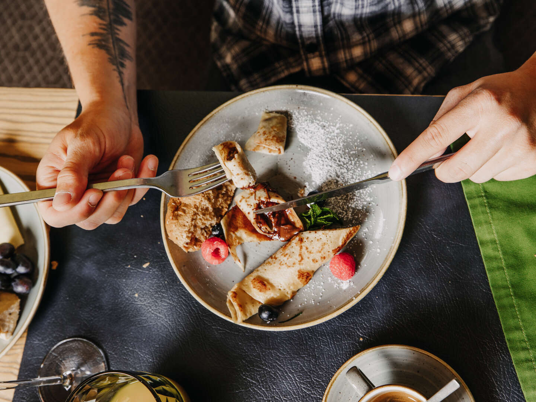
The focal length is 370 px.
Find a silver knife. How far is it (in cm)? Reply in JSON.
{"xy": [351, 186], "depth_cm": 37.4}
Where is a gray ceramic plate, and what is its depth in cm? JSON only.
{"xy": [302, 164], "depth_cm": 42.4}
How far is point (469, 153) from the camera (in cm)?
32.3
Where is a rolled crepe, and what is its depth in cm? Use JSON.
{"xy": [286, 271], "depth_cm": 39.5}
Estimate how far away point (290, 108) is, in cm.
43.2
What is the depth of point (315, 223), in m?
0.416
